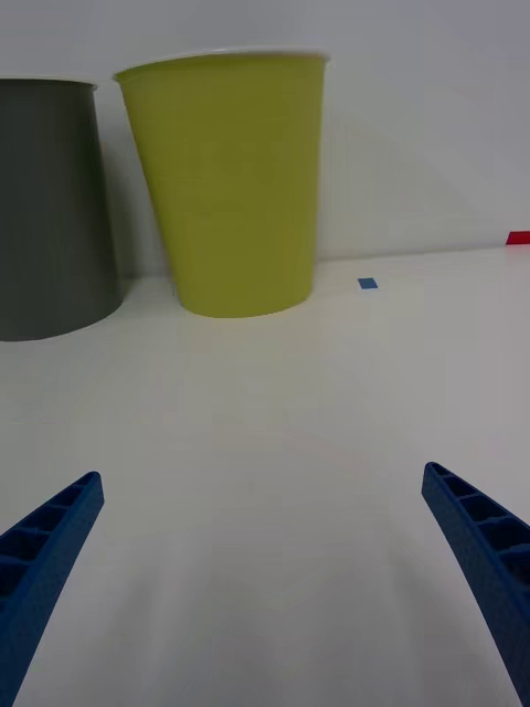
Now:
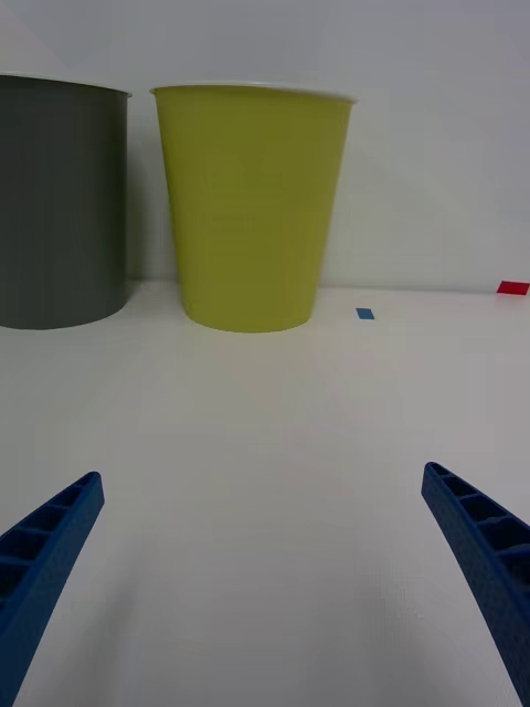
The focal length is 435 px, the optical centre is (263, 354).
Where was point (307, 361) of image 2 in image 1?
[309, 339]
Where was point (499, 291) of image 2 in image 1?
[508, 242]
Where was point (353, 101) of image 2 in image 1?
[326, 57]
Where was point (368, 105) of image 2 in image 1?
[345, 64]
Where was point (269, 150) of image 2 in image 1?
[243, 123]
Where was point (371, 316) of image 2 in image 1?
[374, 285]
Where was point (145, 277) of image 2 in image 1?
[139, 274]
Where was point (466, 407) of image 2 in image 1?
[480, 367]
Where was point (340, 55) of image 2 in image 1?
[310, 14]
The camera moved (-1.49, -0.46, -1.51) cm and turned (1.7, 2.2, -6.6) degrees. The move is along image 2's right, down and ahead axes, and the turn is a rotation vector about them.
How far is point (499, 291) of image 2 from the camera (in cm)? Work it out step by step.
Match in image 1: (508, 242)
Lens distortion: small
Corrected for the turn = (508, 242) rotated by (-1.7, -2.2, 6.6) degrees = (495, 285)
Disparity in y = 285 − 291 = -6 px, too small to triangulate
Depth by eye ≈ 63.7 cm
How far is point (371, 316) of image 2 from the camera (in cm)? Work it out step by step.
Match in image 1: (374, 285)
Lens distortion: small
Corrected for the turn = (374, 285) rotated by (-1.7, -2.2, 6.6) degrees = (362, 311)
Disparity in x = 362 − 371 = -9 px, too small to triangulate
Depth by eye ≈ 52.6 cm
